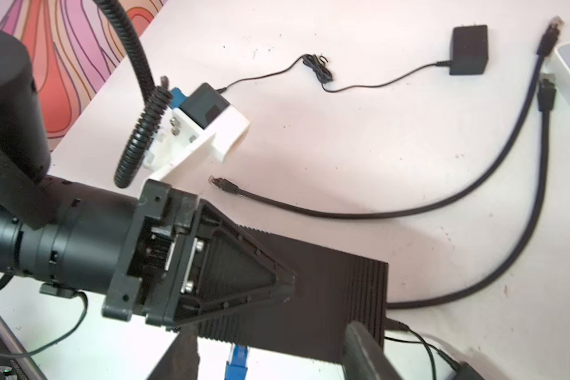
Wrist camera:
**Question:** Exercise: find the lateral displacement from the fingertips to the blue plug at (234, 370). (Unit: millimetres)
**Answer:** 18 millimeters to the left

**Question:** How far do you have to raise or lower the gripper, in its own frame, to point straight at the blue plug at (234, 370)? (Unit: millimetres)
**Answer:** 100 millimeters down

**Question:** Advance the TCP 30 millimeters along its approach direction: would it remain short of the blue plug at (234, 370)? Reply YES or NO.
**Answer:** YES

